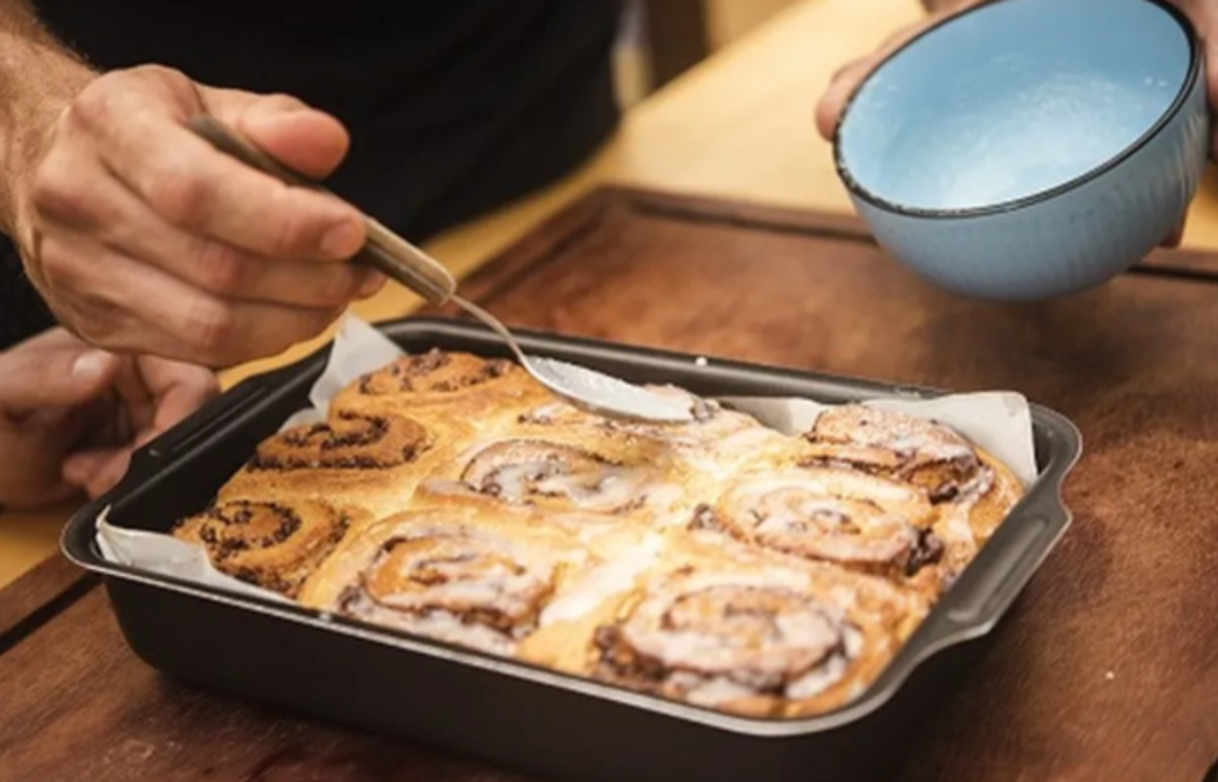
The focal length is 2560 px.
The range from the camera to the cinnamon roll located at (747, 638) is 0.750 meters.
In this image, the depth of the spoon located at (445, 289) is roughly 0.810 meters.
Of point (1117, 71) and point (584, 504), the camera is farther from point (1117, 71).
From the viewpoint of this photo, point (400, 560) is 0.813 meters away.
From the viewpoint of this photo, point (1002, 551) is 0.765 meters away.
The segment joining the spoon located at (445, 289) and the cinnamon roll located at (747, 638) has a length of 0.152 meters.
